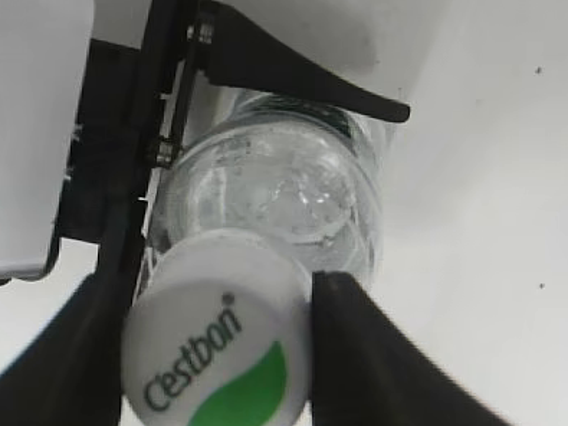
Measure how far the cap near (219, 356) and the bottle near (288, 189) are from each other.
Roughly 0.059m.
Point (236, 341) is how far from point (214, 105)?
About 0.185m, straight-line.
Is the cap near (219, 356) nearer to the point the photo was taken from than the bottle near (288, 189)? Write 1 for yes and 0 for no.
1
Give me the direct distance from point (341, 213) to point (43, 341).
Roughly 0.083m in a straight line.
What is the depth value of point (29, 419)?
The camera is 0.076m from point (29, 419).
